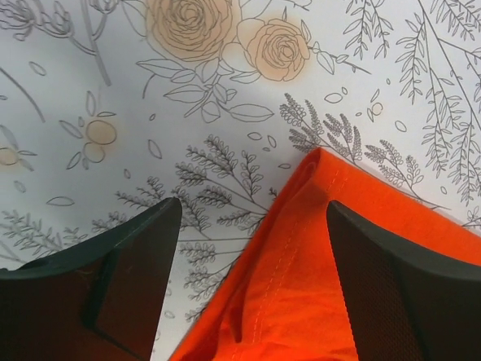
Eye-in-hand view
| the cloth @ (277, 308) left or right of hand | Right |
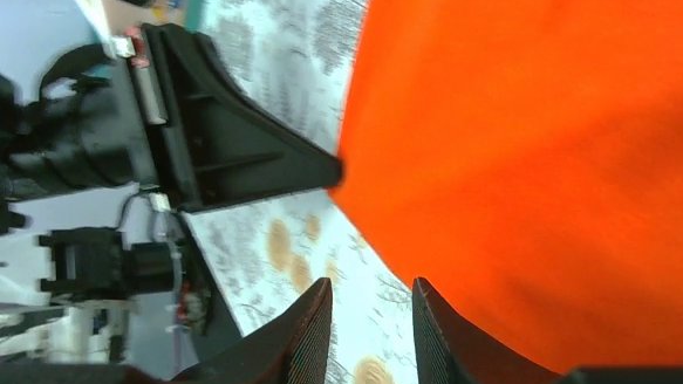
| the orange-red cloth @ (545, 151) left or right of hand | Right |
